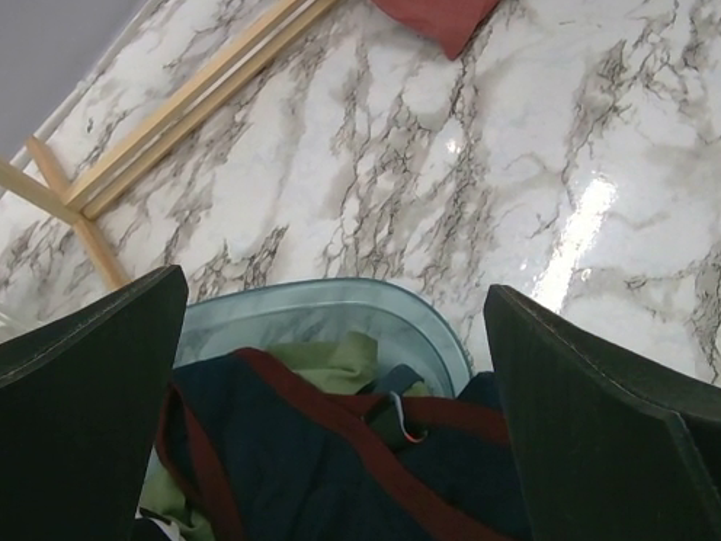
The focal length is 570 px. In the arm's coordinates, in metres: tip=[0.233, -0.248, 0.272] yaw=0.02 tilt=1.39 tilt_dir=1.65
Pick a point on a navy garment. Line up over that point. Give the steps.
Navy garment: at (298, 489)
Spot straight below the gripper: (440, 418)
Gap right in the picture ≈ -0.088 m
Gap up in the picture ≈ -0.030 m
Picture right, in the arm's axes = (cos(yaw), sin(yaw)) = (cos(0.02), sin(0.02)) = (1.000, 0.020)
Picture up, in the arm's axes = (-sin(yaw), cos(yaw)) = (-0.020, 1.000)
Move = gap right · picture right + gap up · picture up = -0.088 · (1.000, 0.020) + (-0.030) · (-0.020, 1.000) = (-0.087, -0.032) m
New position = tip + move = (0.233, -0.248) + (-0.087, -0.032) = (0.146, -0.280) m
Length of the move = √((-0.087)² + (-0.032)²) = 0.093 m
Lined up already (within 0.02 m)? 0.093 ≥ 0.02, so no
